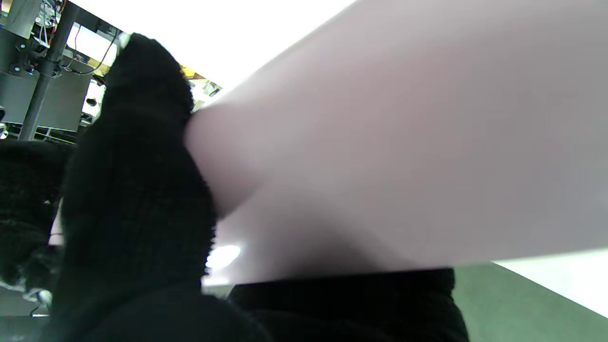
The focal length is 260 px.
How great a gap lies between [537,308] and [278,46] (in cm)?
58.2

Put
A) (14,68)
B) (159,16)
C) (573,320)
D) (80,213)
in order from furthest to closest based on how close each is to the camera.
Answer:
1. (14,68)
2. (159,16)
3. (573,320)
4. (80,213)

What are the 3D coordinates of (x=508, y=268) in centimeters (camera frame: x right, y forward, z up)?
(36.4, 44.5, -15.0)

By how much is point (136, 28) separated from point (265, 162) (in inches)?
30.04

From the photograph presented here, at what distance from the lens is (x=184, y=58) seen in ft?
2.390

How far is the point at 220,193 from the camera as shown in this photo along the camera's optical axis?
0.071 m

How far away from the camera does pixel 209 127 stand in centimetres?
6.9

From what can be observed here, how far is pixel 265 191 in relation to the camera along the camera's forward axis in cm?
6.7

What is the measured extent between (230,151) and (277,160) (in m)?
0.013

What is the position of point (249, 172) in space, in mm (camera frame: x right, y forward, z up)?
(-13, 67, 2)

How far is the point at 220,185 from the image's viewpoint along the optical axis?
0.230 feet

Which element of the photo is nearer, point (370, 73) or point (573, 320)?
point (370, 73)

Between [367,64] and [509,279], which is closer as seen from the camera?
[367,64]

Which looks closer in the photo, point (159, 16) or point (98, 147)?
point (98, 147)

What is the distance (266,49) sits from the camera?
16.27 inches

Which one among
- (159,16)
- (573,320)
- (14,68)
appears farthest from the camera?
(14,68)

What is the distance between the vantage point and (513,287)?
438 mm

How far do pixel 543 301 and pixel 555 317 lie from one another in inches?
0.95

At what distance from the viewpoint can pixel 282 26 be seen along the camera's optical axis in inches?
12.53

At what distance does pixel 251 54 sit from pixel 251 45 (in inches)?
1.87

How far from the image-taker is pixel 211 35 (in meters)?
0.459

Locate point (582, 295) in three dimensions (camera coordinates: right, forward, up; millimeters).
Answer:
(428, 381, -171)

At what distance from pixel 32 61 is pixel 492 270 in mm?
1298
